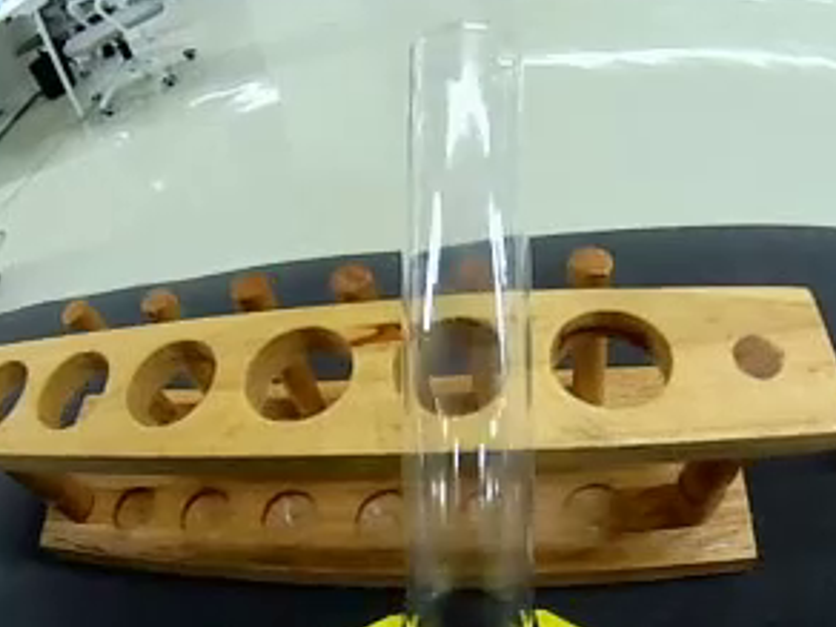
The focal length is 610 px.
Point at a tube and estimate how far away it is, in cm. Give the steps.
Pixel: (470, 465)
Edge pixels: (407, 520), (530, 518)
Apparent size = √((530 − 407)² + (520 − 518)²) = 123 px
Actual size ≈ 2.1 cm
Depth = focal length × actual size ÷ apparent size = 610 × 2.1 ÷ 123 = 10.4 cm
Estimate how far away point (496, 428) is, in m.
0.098
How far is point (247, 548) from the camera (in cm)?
17.0
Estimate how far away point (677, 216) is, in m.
1.456
